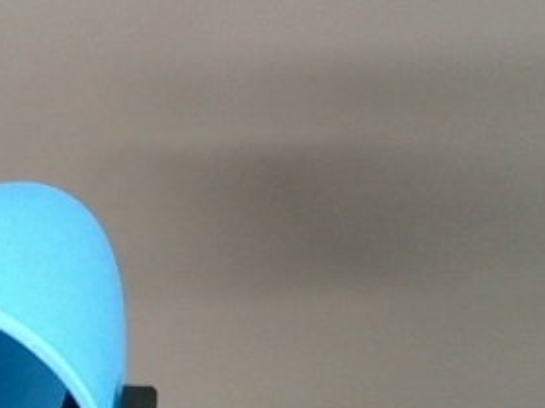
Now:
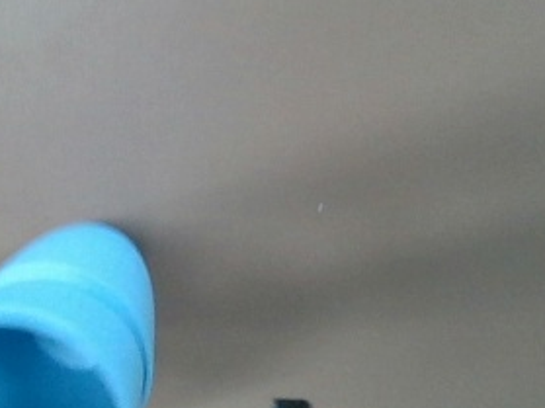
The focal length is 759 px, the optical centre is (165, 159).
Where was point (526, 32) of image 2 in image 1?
[144, 214]
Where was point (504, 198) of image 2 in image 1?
hidden
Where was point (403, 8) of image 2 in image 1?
[55, 171]
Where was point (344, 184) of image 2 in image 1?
out of view
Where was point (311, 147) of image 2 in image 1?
out of view
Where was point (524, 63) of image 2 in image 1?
[137, 235]
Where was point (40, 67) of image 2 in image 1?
out of view
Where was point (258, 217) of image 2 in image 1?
out of view
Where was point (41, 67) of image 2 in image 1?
out of view
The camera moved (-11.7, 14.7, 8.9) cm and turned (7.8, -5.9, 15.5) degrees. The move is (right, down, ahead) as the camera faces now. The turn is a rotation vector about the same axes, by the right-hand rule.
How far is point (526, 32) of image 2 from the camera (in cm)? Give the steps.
Match in image 1: (144, 214)
Lens distortion: small
With the camera's turn undone = (144, 214) rotated by (-7.8, 5.9, -15.5) degrees = (252, 312)
Disparity in y = 312 - 32 = 280 px
Pixels from centre = 312 - 159 = 153 px
Depth = (focal length × move down - pixels from centre × move ahead) / disparity = (759 × 14.7 - 153 × 8.9) / 280 = (11157.3 - 1361.7) / 280 = 9795.6 / 280 = 35.0 cm
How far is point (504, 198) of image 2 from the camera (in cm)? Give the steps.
Match in image 1: hidden, so can't triangulate
Estimated depth ≈ 36.3 cm
